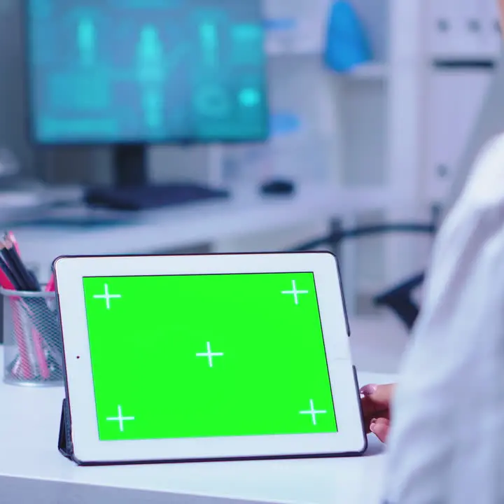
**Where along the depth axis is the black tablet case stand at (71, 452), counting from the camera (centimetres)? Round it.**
151

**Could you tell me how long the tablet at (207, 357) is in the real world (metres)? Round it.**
0.25

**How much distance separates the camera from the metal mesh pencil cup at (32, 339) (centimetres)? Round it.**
181

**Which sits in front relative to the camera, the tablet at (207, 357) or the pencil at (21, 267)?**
tablet

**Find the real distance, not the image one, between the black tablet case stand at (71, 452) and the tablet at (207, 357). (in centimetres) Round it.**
15

